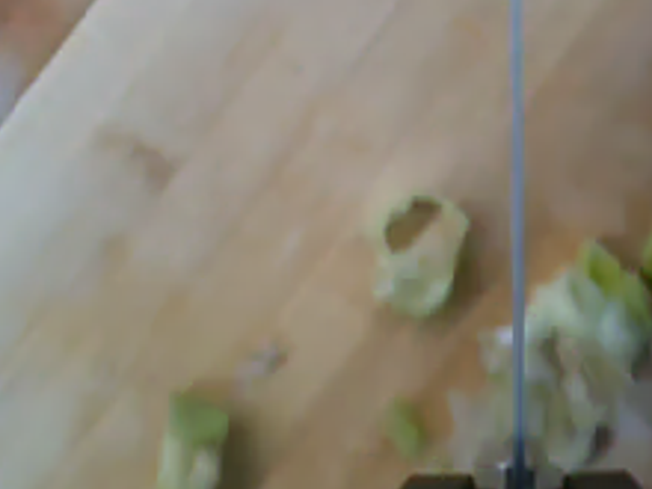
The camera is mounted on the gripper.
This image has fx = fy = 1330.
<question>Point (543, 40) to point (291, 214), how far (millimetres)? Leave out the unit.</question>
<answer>75</answer>
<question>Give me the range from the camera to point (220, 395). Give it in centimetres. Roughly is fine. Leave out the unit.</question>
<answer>34</answer>
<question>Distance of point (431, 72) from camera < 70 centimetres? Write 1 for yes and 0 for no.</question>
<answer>1</answer>
